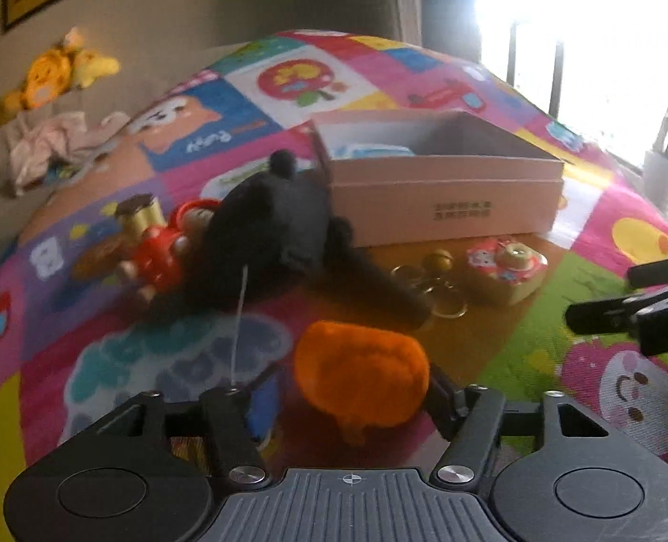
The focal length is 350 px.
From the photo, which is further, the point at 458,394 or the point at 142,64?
the point at 142,64

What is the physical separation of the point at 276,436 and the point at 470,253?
0.16m

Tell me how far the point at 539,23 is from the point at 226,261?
341.7 cm

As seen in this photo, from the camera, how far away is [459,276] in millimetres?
225

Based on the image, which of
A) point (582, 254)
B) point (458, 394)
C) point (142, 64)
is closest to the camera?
point (458, 394)

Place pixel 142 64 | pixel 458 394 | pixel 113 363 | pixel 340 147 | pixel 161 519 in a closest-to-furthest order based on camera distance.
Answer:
pixel 161 519 < pixel 458 394 < pixel 113 363 < pixel 340 147 < pixel 142 64

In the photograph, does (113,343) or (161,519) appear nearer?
(161,519)

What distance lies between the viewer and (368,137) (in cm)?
38.7

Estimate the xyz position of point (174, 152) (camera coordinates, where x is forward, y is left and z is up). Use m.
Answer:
(0.401, 0.203, 0.152)

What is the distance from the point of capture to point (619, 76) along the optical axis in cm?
166.3

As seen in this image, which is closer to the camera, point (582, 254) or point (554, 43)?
point (582, 254)

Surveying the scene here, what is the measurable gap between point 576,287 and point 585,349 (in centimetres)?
6.3

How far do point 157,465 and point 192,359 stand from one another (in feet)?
0.42

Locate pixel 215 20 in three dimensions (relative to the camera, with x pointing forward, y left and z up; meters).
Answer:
(1.107, 0.487, 1.016)

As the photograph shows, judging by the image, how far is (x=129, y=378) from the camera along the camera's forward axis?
165mm

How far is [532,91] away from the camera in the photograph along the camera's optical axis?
252.5cm

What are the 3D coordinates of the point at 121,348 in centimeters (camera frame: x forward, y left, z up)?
(18.3, 12.9, -4.5)

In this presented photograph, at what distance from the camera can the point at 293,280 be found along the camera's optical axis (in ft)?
0.59

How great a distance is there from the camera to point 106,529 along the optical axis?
38mm

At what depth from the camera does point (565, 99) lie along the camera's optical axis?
2.23m

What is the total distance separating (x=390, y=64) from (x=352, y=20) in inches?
33.50

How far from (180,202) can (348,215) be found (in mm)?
213

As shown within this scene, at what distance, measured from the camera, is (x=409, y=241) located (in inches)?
10.10
